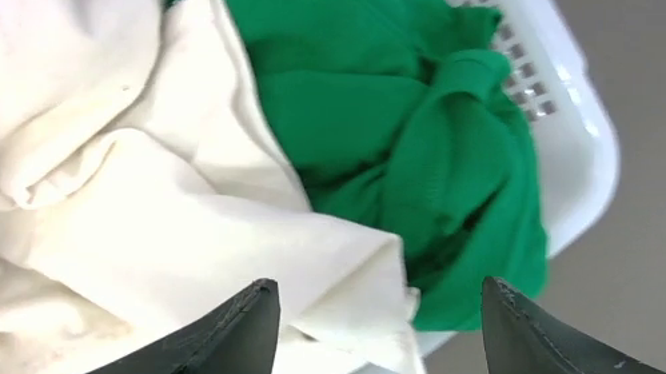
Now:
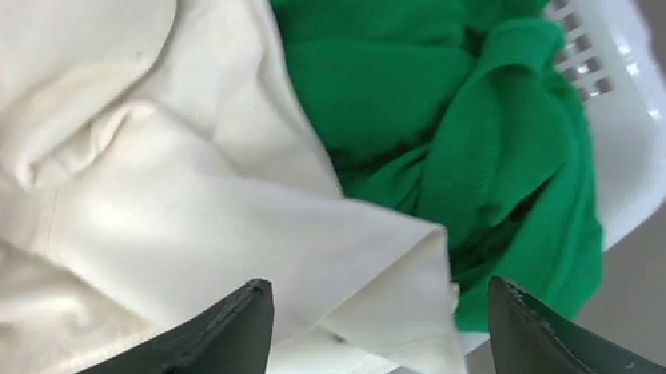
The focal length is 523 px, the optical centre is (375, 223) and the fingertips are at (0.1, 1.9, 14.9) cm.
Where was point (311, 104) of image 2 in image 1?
[281, 129]
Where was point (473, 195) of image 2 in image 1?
[428, 207]
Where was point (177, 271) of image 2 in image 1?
[160, 277]
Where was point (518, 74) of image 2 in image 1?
[466, 99]
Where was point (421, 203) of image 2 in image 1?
[382, 215]
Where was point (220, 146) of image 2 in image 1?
[200, 167]
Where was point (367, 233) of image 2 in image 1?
[332, 242]
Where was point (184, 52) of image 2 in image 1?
[166, 85]
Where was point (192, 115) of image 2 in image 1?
[174, 140]
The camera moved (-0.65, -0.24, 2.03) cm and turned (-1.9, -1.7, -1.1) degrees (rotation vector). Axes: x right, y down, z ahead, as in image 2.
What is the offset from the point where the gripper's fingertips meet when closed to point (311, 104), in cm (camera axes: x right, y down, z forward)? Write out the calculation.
Match in image 1: (281, 129)
Lens distortion: small, but the parallax is too slight for a reliable depth
Depth ≈ 18.6 cm
Right of the camera = (x - centre x) * depth / focal length = (311 - 375) * 18.6 / 523 = -2.3 cm
Down from the camera = (y - centre y) * depth / focal length = (104 - 223) * 18.6 / 523 = -4.2 cm
From the fingertips = (right, down, depth) - fingertips = (-2.3, -4.2, 18.6) - (0.1, 1.9, 14.9) = (-2.4, -6.1, 3.7) cm
Would closing now pinch that exact spot? no
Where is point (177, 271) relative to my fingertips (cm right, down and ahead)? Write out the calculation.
Match in image 1: (160, 277)
Lens distortion: small, but the parallax is too slight for a reliable depth
Depth ≈ 18.3 cm
Right of the camera = (x - centre x) * depth / focal length = (177 - 375) * 18.3 / 523 = -6.9 cm
Down from the camera = (y - centre y) * depth / focal length = (271 - 223) * 18.3 / 523 = 1.7 cm
From the fingertips = (right, down, depth) - fingertips = (-6.9, 1.7, 18.3) - (0.1, 1.9, 14.9) = (-7.0, -0.2, 3.4) cm
Would closing now pinch that exact spot? no
